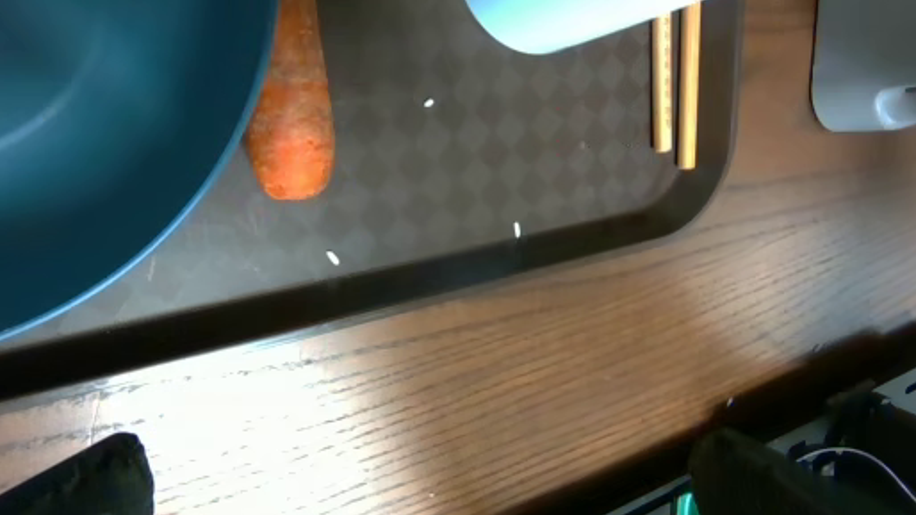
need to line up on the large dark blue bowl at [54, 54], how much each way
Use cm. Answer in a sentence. For a straight-on approach to the large dark blue bowl, shift the end effector 10.6 cm left and 5.2 cm up.
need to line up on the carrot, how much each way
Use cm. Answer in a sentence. For a straight-on approach to the carrot, shift the end effector 3.7 cm left and 3.2 cm up.
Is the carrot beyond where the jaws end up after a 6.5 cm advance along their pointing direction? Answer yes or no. Yes.
